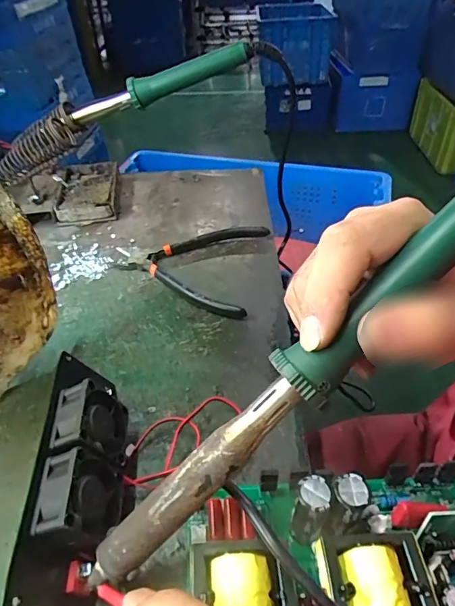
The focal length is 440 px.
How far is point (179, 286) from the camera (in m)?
0.41
